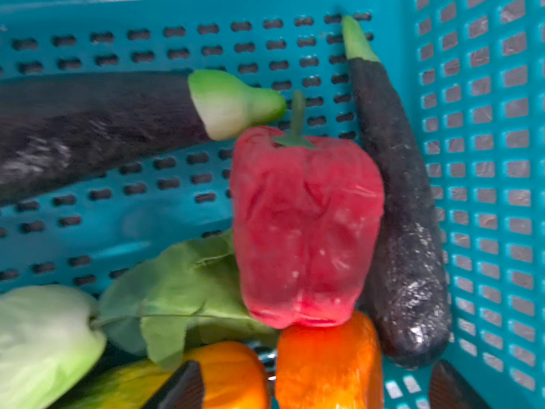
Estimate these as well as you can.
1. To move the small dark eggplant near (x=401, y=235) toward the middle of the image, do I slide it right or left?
Left.
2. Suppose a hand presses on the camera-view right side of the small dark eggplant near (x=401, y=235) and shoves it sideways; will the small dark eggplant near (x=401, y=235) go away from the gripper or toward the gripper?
Toward the gripper.
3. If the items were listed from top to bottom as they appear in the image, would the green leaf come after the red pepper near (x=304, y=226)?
Yes.
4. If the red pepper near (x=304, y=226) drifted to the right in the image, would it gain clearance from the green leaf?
Yes.
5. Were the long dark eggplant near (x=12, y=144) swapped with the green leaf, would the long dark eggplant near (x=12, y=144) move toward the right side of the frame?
Yes.
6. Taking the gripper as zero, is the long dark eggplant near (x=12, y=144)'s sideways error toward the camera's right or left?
Left.
